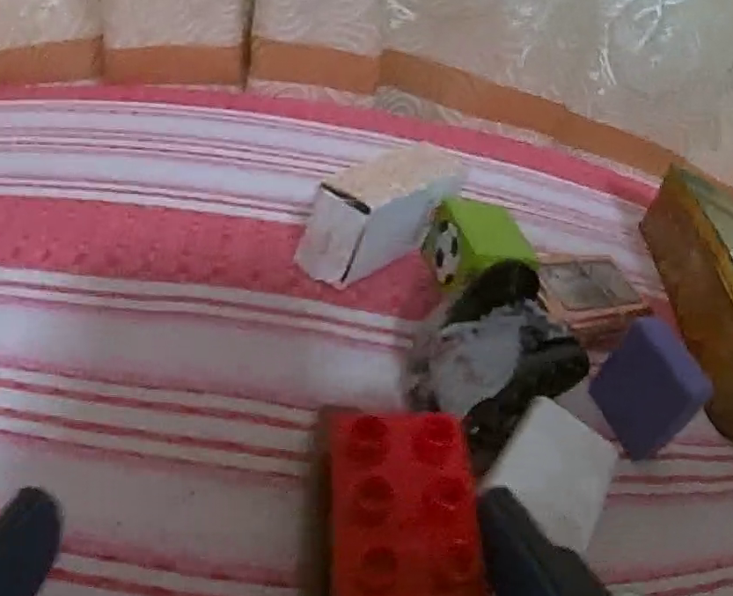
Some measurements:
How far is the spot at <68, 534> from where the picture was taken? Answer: ~112 millimeters.
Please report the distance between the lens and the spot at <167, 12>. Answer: ~293 millimeters.
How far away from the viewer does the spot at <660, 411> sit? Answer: ~173 millimeters.
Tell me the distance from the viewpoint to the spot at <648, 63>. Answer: ~371 millimeters.
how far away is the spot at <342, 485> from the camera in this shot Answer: ~117 millimeters.
